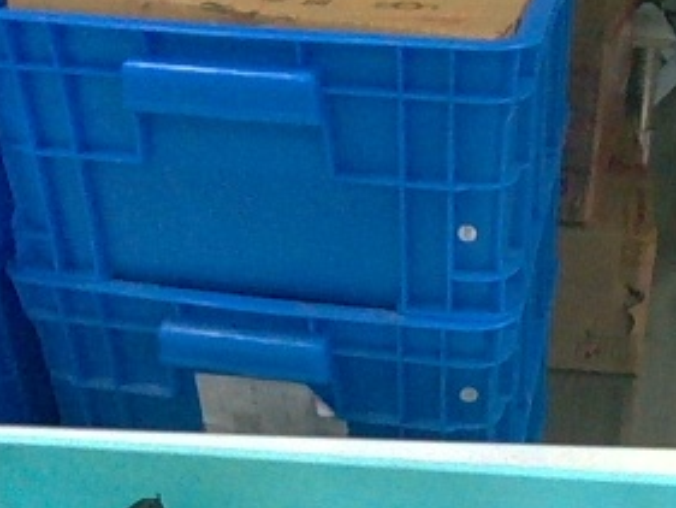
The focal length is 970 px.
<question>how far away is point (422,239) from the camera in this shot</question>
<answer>~0.535 m</answer>
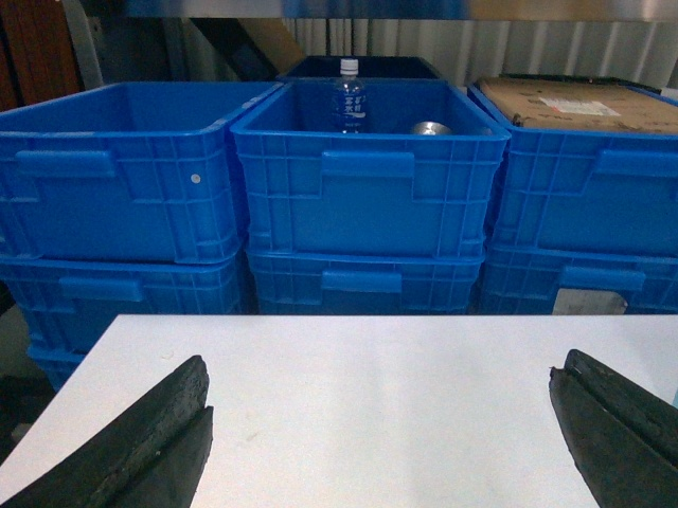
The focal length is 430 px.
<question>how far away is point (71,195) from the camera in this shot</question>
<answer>~0.480 m</answer>
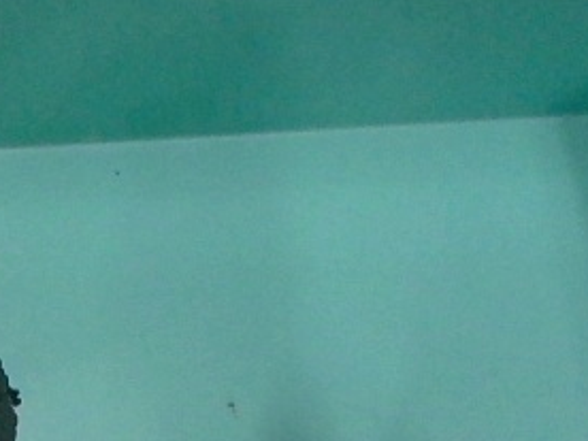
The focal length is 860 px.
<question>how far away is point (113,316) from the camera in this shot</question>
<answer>~0.178 m</answer>
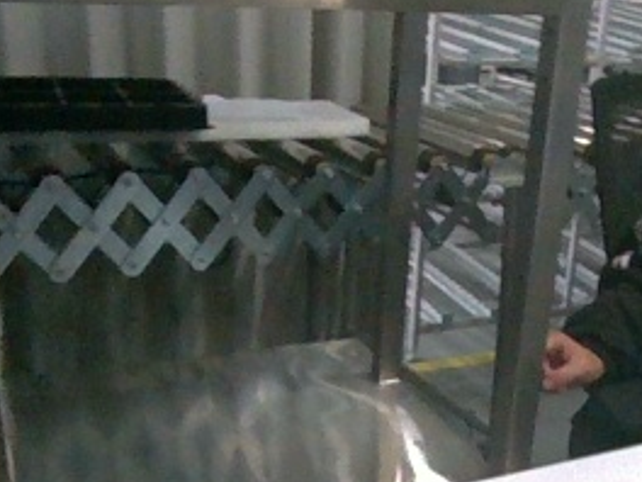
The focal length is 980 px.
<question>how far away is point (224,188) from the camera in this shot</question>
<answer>~1.652 m</answer>
